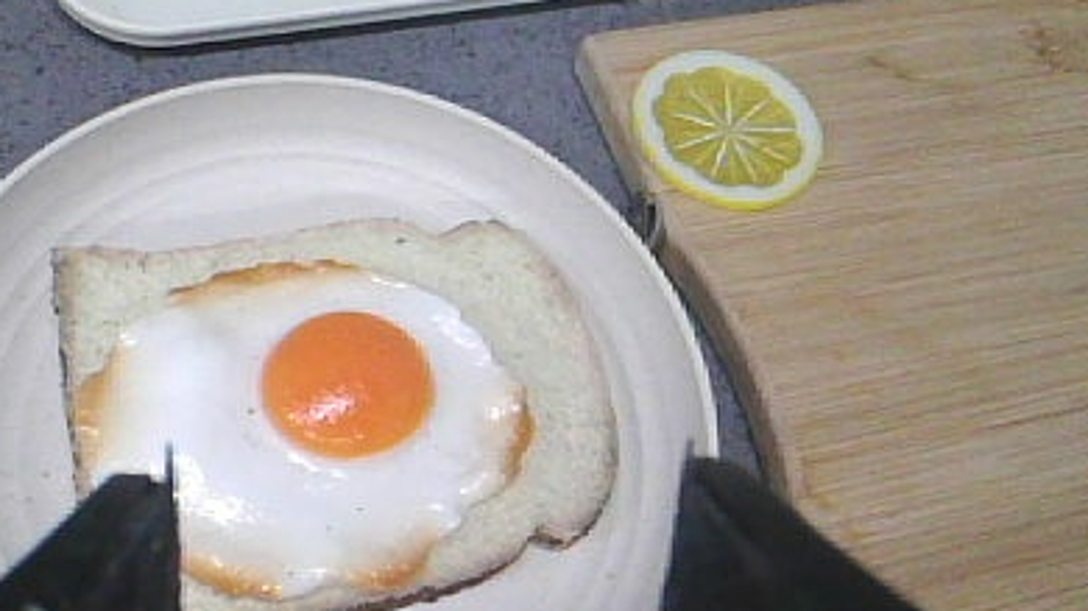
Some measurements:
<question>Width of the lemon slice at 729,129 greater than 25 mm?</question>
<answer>yes</answer>
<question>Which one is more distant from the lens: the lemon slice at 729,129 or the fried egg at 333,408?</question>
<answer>lemon slice</answer>
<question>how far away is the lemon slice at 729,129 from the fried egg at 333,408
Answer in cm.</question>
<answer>15.8</answer>
